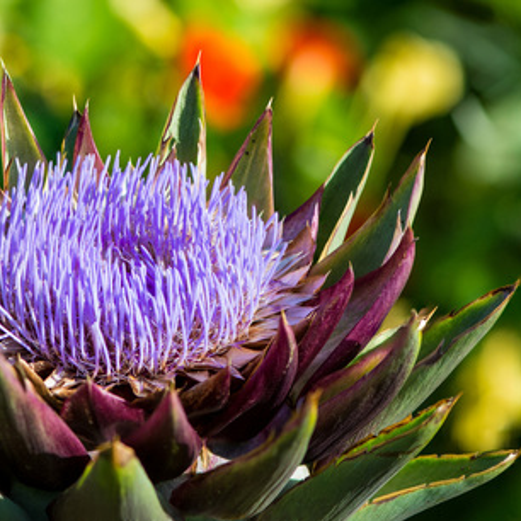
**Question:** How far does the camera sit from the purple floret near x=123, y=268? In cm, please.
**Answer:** 39.6cm

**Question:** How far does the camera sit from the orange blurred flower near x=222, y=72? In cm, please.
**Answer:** 68.2cm

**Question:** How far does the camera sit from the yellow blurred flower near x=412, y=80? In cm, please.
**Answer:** 68.2cm

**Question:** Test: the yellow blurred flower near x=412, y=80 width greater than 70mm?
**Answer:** nope

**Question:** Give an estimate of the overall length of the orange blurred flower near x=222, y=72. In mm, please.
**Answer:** 43mm

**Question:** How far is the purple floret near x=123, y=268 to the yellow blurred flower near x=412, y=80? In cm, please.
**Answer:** 32.1cm

